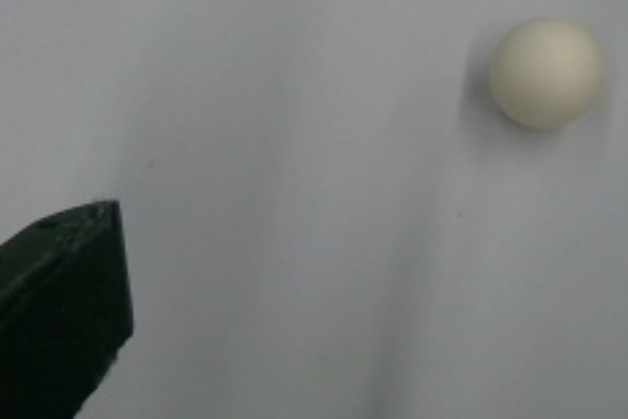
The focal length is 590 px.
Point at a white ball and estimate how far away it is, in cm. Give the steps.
Position in the image: (545, 80)
Endpoints: (490, 74), (602, 74)
Size in pixels = 602 − 490 = 112 px
True size ≈ 3.8 cm
Depth = focal length × true size ÷ size in pixels = 590 × 3.8 ÷ 112 = 20.0 cm
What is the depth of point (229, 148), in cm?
24.7
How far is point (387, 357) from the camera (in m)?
0.219
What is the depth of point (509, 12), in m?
0.248
